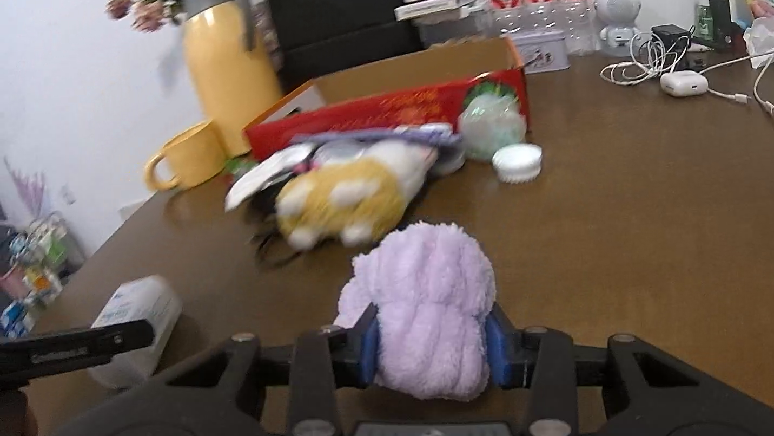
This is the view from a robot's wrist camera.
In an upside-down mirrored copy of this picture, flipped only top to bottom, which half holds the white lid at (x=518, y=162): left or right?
right
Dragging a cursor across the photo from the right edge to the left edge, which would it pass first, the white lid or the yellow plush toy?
the white lid
